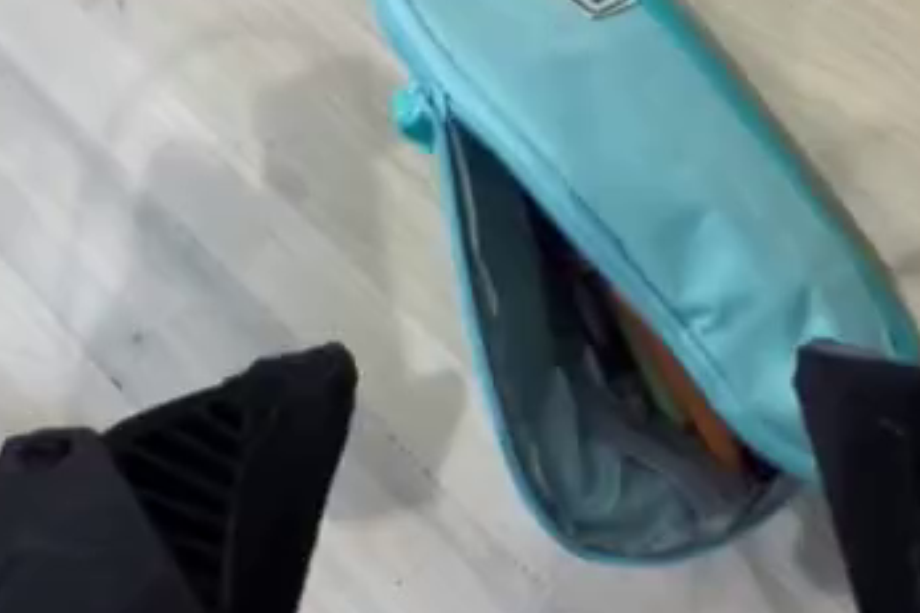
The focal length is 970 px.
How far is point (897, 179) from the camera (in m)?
0.321
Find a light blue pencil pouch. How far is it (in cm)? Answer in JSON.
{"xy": [624, 179], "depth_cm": 27.4}
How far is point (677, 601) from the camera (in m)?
0.361
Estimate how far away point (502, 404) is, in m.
0.285
